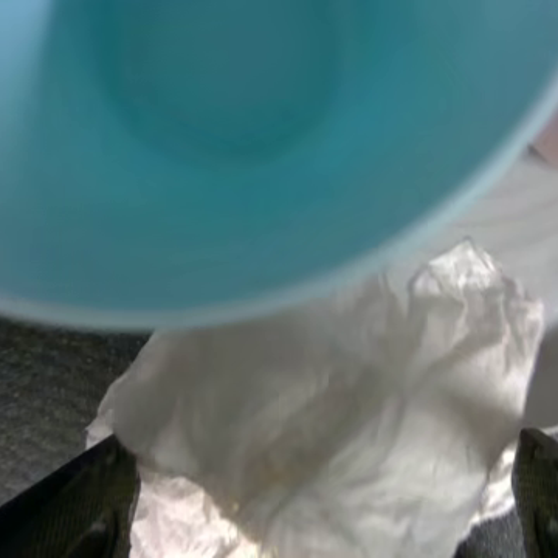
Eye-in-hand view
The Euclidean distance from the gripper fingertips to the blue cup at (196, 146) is 7.5 centimeters.
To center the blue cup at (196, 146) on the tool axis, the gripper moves 3.0 centimeters to the left and 4.9 centimeters up.
